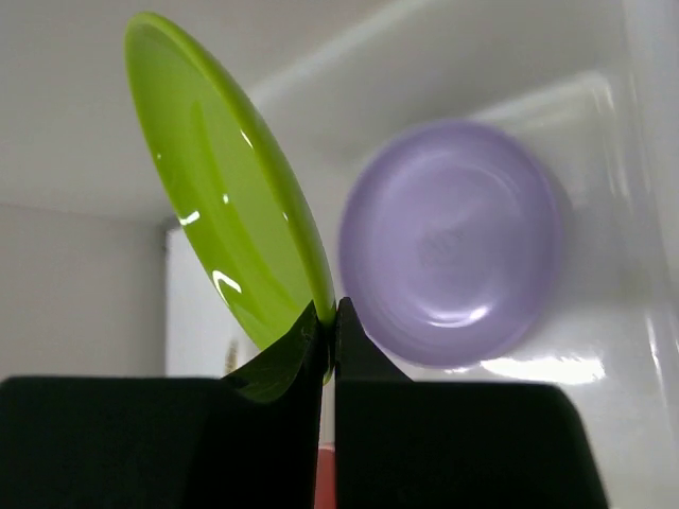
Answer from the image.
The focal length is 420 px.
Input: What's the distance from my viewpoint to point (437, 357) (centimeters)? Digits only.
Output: 35.3
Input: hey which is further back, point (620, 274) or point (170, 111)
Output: point (620, 274)
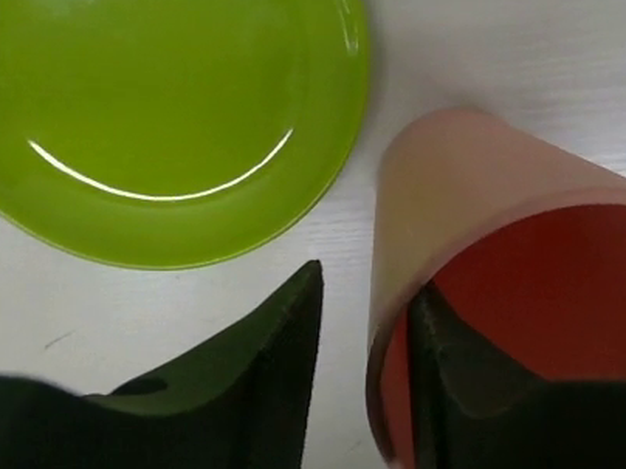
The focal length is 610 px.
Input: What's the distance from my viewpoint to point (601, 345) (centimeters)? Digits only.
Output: 16.8
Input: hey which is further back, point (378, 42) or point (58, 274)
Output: point (58, 274)
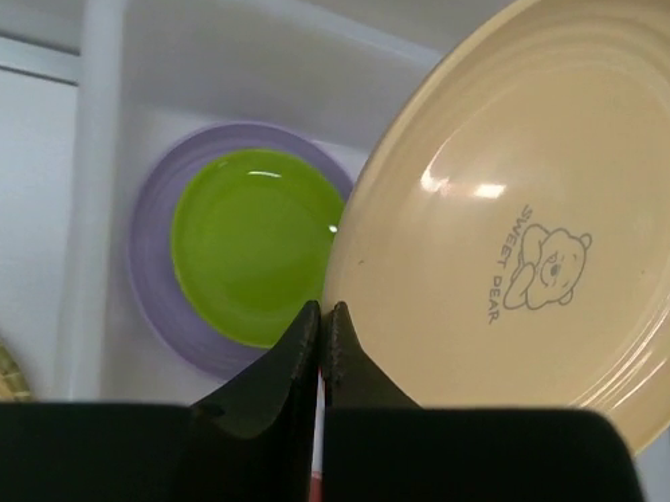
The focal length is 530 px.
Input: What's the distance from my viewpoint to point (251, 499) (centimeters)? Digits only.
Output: 5.5
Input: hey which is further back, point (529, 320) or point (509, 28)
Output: point (529, 320)
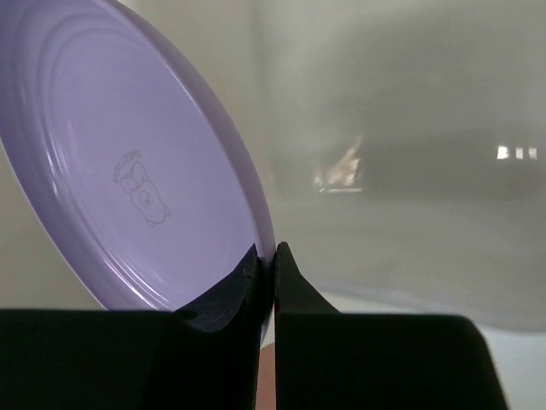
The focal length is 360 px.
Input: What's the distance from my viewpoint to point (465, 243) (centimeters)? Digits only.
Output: 26.7
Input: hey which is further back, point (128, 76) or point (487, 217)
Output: point (487, 217)
